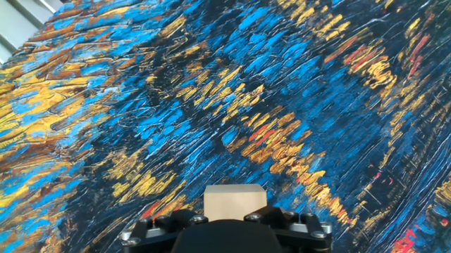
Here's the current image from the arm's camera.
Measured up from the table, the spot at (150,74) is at 0 centimetres.
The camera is 36 centimetres above the table.
